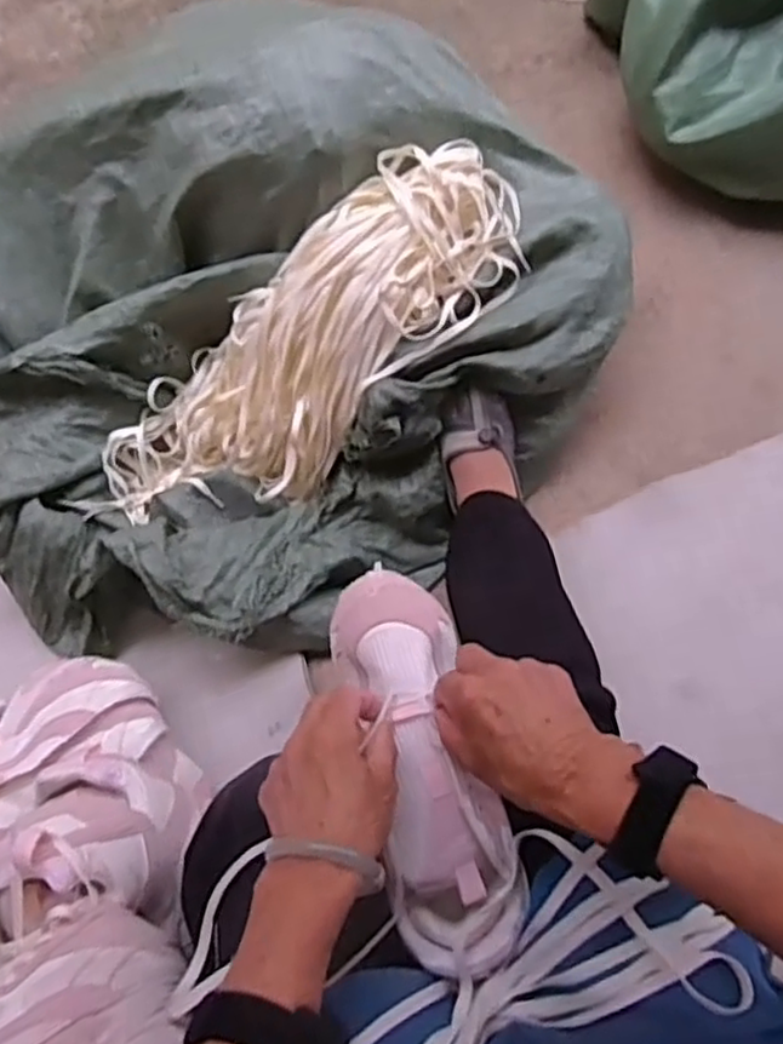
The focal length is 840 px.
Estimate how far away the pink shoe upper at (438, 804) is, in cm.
56.2
